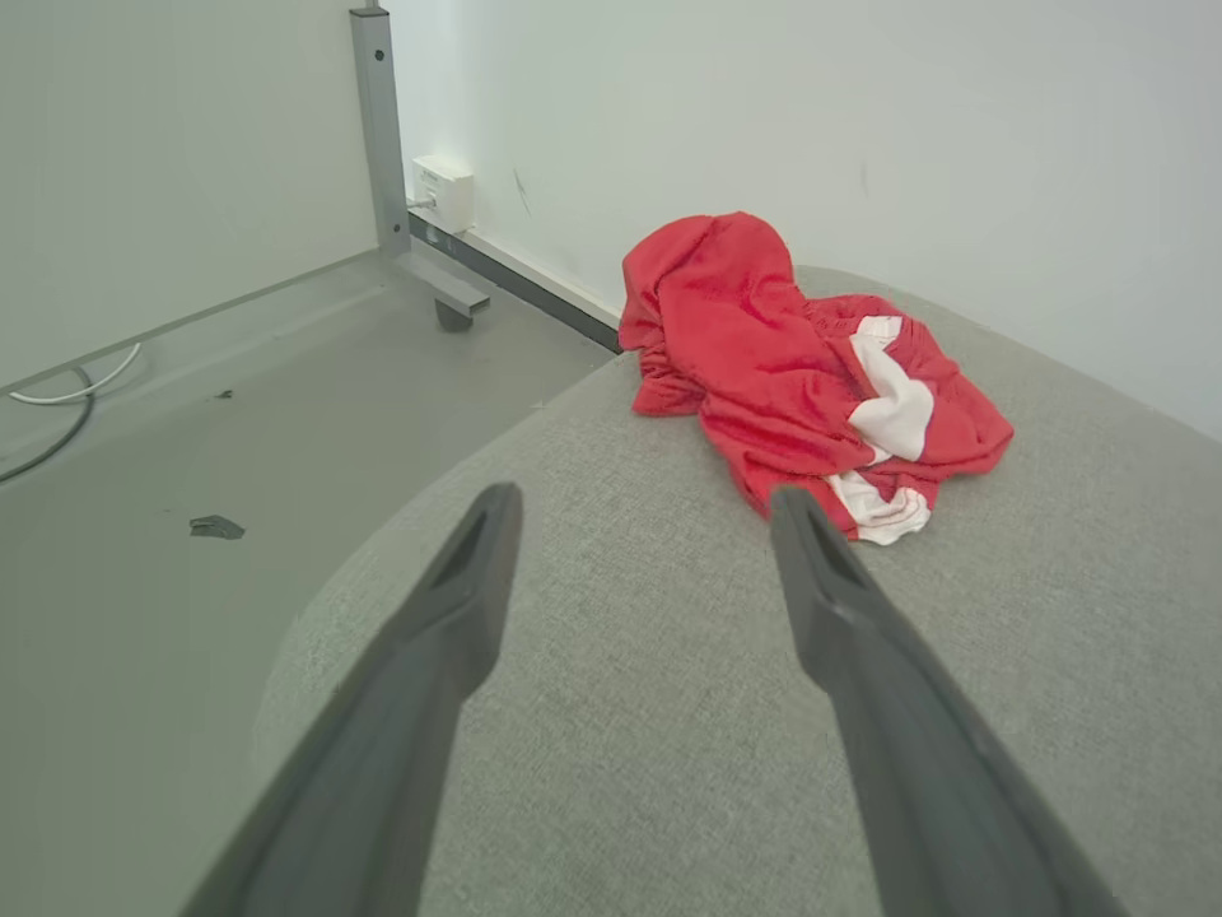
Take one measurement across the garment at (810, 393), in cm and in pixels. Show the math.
Actual span ≈ 20.4 cm
Endpoints: (633, 248), (936, 496)
Span in the image = √((936 − 633)² + (496 − 248)²) = 392 px
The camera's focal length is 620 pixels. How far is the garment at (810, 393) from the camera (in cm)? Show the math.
Distance from the camera = focal length × actual span ÷ span in the image = 620 × 20.4 ÷ 392 = 32.3 cm
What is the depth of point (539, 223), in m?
0.867
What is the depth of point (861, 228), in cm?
63.0
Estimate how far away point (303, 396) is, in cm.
78.6
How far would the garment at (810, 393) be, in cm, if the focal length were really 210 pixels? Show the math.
Distance from the camera = focal length × actual span ÷ span in the image = 210 × 20.4 ÷ 392 = 10.9 cm
